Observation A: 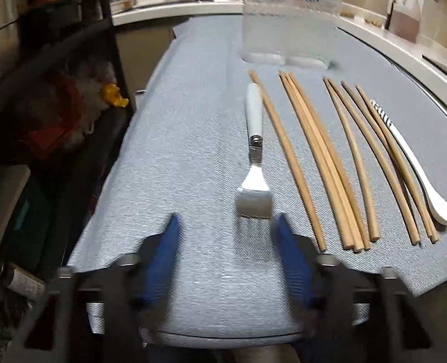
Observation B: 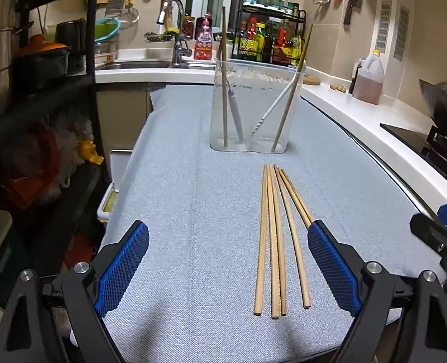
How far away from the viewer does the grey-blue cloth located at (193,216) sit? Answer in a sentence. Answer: The estimated depth of the grey-blue cloth located at (193,216) from the camera is 0.250 m.
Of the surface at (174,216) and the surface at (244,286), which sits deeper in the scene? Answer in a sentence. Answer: In this photo, of the surface at (174,216) and the surface at (244,286), the more distant one is the surface at (174,216).
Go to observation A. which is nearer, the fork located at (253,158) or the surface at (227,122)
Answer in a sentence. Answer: Comparing the fork located at (253,158) with the surface at (227,122), the nearer to the camera is the fork located at (253,158).
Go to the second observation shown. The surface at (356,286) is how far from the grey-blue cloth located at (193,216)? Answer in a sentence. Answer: The grey-blue cloth located at (193,216) and the surface at (356,286) are 0.204 m apart.
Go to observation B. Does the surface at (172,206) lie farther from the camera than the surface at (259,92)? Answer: nope
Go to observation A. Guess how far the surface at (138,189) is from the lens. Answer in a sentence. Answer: The surface at (138,189) appears at a camera distance of 0.145 m.
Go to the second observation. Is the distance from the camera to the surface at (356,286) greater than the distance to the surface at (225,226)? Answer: nope
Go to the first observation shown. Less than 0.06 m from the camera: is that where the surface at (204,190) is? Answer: nope
